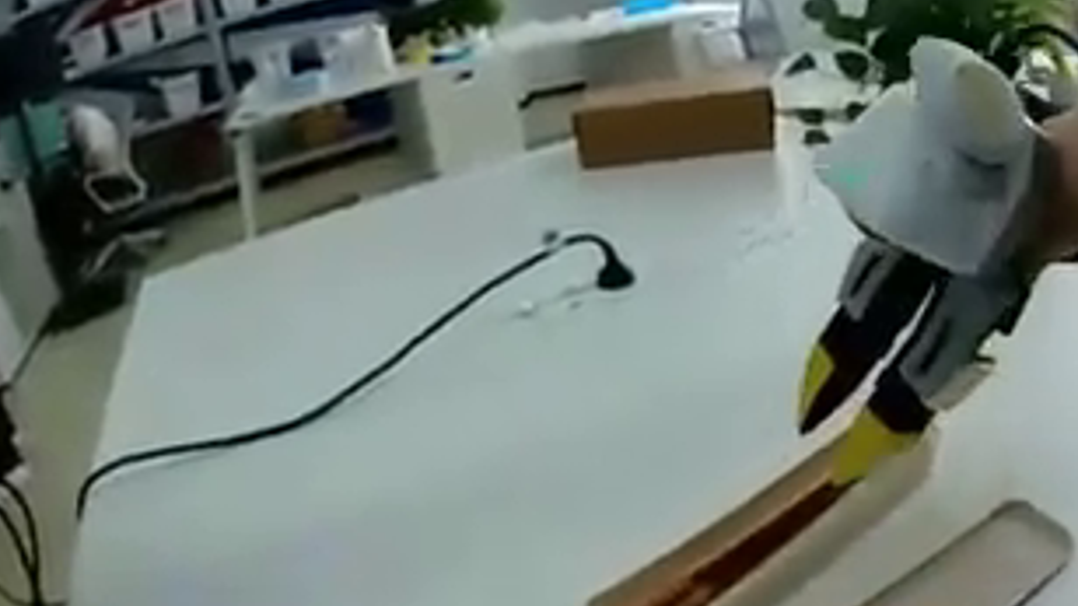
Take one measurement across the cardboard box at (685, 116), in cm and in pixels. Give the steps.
Physical span ≈ 29.9 cm
Edge pixels: (574, 129), (772, 106)
Span in the image = √((772 - 574)² + (129 - 106)²) = 199 px
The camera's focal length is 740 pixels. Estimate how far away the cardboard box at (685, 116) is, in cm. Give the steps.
Distance from the camera = focal length · physical span / span in the image = 740 · 29.9 / 199 = 111.2 cm
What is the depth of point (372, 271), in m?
0.878
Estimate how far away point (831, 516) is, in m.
0.396
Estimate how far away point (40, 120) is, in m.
3.142
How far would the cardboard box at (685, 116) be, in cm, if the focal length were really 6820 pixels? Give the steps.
Distance from the camera = focal length · physical span / span in the image = 6820 · 29.9 / 199 = 1024.7 cm
